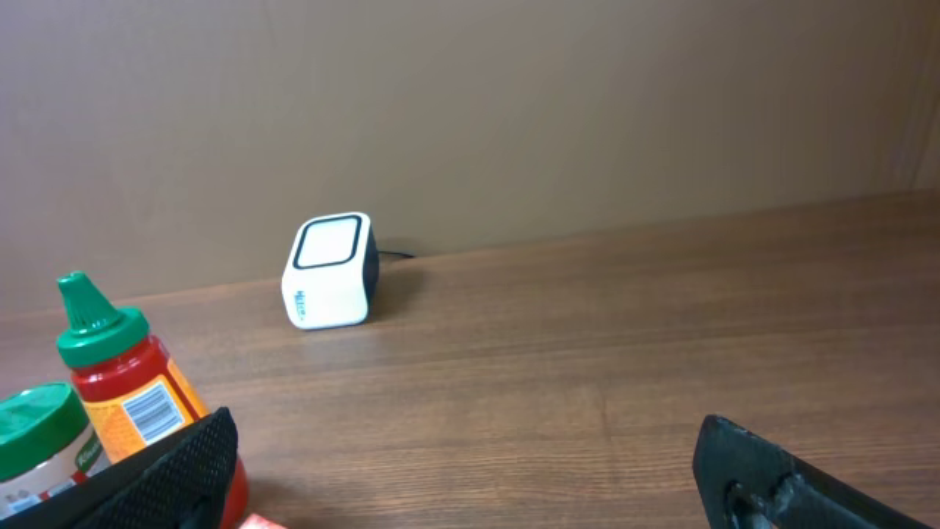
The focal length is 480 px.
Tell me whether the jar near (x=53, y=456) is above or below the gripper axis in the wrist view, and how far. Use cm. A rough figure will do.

16 centimetres down

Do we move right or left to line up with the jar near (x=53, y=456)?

left

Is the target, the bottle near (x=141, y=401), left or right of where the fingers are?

left

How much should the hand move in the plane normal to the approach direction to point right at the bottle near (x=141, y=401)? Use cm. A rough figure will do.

18 centimetres left; 10 centimetres down

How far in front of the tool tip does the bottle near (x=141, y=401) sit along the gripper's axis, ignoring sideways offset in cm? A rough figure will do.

13 centimetres

